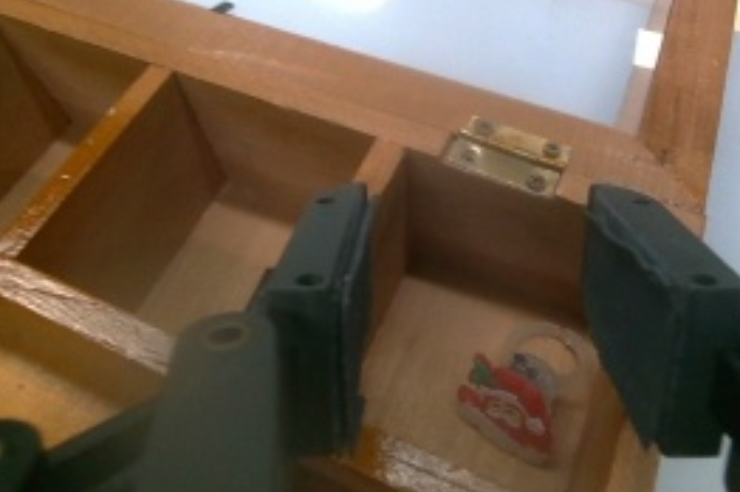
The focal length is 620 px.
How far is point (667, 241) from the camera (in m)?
0.080
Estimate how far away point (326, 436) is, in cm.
7.8
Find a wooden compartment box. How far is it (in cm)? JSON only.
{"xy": [142, 114], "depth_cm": 14.4}
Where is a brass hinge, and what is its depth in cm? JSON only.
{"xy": [495, 151], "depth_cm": 13.6}
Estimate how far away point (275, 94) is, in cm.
14.5
